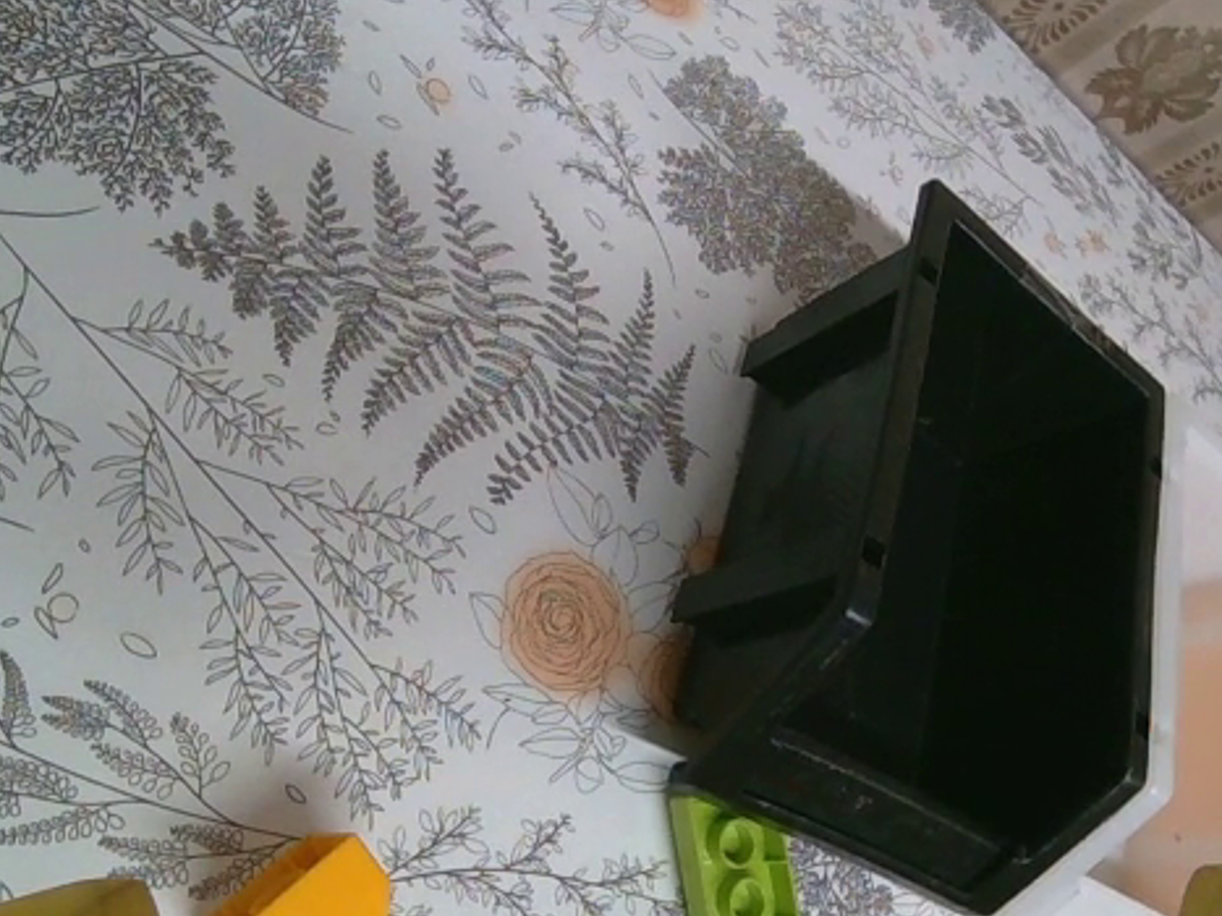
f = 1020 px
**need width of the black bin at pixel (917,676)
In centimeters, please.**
13.0 centimeters

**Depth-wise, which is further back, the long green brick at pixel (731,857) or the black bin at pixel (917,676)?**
The black bin

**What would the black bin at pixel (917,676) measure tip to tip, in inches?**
7.2 inches

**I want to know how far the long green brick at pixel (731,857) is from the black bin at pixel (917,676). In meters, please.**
0.105 meters

